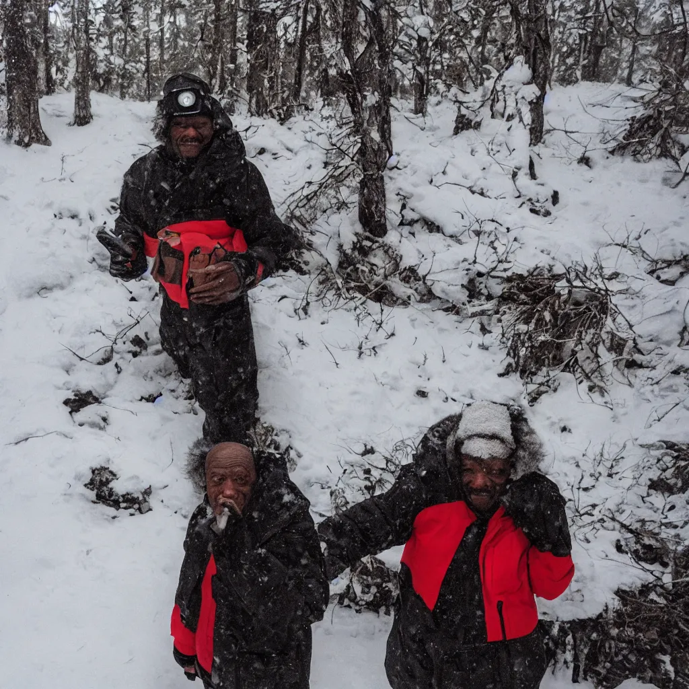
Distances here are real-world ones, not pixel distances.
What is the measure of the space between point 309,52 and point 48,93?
4454 mm

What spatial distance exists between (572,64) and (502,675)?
1742cm

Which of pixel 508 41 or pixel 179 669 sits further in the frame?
pixel 508 41

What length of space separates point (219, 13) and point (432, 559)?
8.67 meters

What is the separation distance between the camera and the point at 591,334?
15.3 ft

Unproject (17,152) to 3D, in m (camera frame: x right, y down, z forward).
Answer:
(-3.71, -2.18, 6.26)

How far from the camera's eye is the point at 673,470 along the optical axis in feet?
12.5

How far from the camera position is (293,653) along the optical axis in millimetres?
2451

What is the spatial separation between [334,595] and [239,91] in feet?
25.4

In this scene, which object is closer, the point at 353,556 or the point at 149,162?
the point at 353,556

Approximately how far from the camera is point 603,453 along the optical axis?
410cm

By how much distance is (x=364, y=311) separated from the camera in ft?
17.0

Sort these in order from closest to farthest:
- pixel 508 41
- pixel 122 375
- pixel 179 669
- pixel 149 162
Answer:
1. pixel 179 669
2. pixel 149 162
3. pixel 122 375
4. pixel 508 41

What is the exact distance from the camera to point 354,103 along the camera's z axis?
16.9 feet

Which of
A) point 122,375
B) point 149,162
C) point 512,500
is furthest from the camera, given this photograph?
point 122,375

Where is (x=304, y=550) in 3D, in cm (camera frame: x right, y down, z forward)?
(-18, 91, 245)

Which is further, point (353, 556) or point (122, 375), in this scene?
point (122, 375)

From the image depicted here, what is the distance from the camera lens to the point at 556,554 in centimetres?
230

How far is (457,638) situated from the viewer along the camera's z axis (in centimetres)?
244

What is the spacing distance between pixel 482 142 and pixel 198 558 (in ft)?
19.6

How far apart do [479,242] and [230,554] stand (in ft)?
13.6

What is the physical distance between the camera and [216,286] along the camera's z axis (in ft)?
11.0

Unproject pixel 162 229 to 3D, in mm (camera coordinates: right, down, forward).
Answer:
(-1157, -729, 3502)
